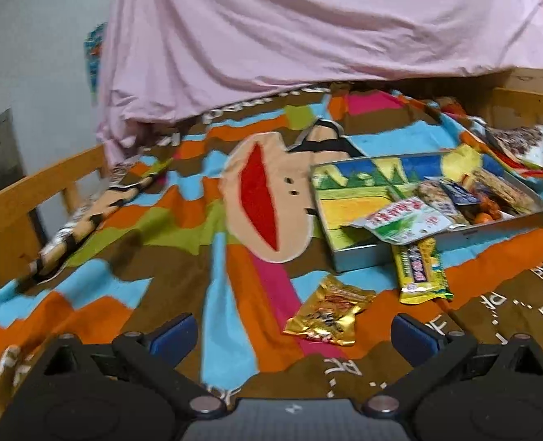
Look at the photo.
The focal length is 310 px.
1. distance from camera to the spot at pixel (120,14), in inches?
27.9 inches
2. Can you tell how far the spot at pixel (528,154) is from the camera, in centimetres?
46.6 centimetres
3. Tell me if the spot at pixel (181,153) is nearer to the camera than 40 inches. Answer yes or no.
yes
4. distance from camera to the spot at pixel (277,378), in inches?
8.0 inches
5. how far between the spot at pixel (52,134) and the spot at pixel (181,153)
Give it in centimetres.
86.2 centimetres
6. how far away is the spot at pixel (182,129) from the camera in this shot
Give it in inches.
30.0 inches
